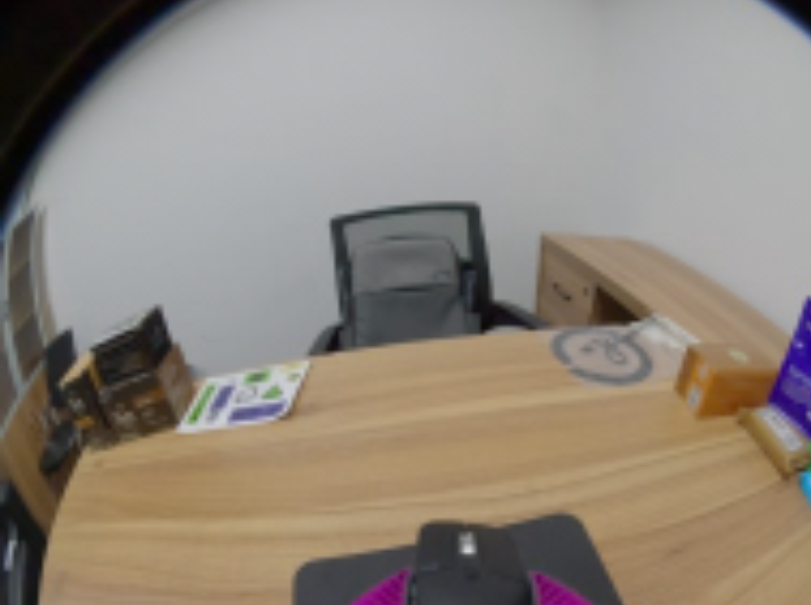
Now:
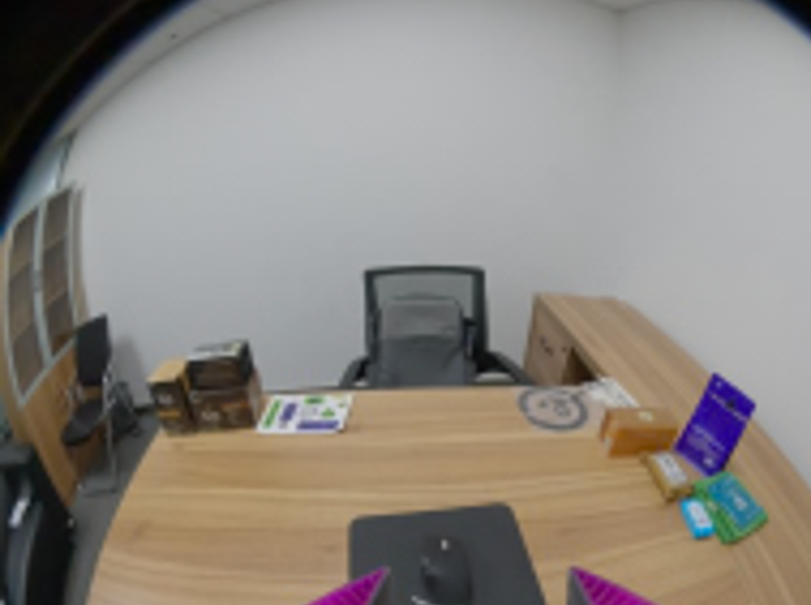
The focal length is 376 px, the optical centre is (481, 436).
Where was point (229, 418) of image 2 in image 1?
[144, 417]
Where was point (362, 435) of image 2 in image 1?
[320, 419]
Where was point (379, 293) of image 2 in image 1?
[349, 241]
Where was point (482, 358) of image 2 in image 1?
[487, 309]
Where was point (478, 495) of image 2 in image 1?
[518, 503]
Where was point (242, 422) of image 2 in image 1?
[161, 421]
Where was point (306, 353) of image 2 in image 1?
[282, 336]
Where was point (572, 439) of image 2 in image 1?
[641, 396]
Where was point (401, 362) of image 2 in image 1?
[382, 320]
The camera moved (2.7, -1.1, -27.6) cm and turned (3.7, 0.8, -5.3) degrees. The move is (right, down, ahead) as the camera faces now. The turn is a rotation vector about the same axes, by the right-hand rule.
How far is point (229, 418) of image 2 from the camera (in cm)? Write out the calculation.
Same point in image 1: (144, 417)
Lens distortion: too large to triangulate
Depth ≈ 64.6 cm
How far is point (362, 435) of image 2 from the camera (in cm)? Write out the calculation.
Same point in image 1: (320, 419)
Lens distortion: too large to triangulate
Depth ≈ 70.3 cm
